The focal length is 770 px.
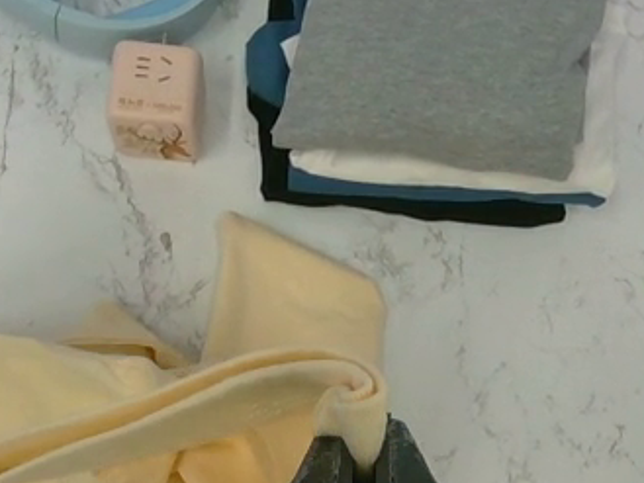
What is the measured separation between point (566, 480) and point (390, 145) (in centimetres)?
25.3

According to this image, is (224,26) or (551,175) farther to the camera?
(224,26)

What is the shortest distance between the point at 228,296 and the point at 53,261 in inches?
4.68

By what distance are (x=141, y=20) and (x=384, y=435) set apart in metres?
0.47

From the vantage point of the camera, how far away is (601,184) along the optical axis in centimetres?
50.3

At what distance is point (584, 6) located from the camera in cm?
48.7

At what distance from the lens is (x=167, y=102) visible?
51.0 centimetres

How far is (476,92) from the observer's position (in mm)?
470

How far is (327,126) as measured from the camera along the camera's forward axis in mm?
489

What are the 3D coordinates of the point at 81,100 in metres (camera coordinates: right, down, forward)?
(-0.169, -0.098, 0.569)

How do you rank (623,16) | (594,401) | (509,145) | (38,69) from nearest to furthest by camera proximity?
(509,145) < (594,401) < (38,69) < (623,16)

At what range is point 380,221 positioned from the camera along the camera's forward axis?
55.5cm

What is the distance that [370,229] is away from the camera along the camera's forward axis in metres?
0.55

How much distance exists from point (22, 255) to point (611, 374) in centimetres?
41.3

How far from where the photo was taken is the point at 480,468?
0.49 metres

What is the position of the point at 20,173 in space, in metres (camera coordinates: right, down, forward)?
(-0.204, -0.045, 0.544)

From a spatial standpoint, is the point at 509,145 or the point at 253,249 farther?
the point at 253,249

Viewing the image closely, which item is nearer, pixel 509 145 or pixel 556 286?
pixel 509 145

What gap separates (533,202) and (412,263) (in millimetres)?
100

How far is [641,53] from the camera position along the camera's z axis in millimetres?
634

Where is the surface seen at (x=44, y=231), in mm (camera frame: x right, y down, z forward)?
(-185, -5, 529)

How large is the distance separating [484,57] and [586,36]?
6.4 cm

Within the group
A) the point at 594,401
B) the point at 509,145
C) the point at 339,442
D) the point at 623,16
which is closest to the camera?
the point at 339,442
